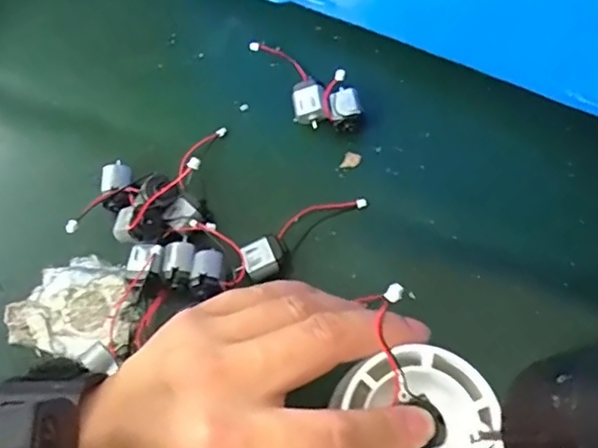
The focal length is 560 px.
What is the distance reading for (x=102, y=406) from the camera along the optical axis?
20.5 centimetres

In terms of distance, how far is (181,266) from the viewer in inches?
11.27

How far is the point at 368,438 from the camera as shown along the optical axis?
171mm

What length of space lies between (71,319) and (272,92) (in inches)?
6.83

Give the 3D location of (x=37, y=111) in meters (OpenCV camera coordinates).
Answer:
(-0.165, -0.071, 0.356)

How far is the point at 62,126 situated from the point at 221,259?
156 mm

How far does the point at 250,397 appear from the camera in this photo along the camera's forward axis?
0.578 feet

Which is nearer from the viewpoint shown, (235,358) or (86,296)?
(235,358)

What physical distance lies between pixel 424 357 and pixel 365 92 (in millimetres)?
194

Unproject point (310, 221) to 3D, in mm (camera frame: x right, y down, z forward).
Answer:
(6, -1, 313)

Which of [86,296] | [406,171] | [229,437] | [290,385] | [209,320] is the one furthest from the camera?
[406,171]

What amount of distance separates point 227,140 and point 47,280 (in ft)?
0.419

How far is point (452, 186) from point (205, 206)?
0.453ft

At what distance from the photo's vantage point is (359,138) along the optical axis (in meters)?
0.332

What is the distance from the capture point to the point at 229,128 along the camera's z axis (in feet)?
1.113

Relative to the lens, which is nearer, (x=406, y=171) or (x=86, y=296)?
(x=86, y=296)

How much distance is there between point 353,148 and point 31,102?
207 mm

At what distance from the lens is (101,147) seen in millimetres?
366

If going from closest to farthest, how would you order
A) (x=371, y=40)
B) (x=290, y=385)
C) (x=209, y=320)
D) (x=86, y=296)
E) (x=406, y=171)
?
1. (x=290, y=385)
2. (x=209, y=320)
3. (x=86, y=296)
4. (x=406, y=171)
5. (x=371, y=40)

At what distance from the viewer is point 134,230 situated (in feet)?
0.924

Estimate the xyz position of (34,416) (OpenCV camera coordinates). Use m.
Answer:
(-0.075, 0.055, 0.159)

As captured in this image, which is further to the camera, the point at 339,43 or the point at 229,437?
the point at 339,43

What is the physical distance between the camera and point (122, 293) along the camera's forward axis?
295mm
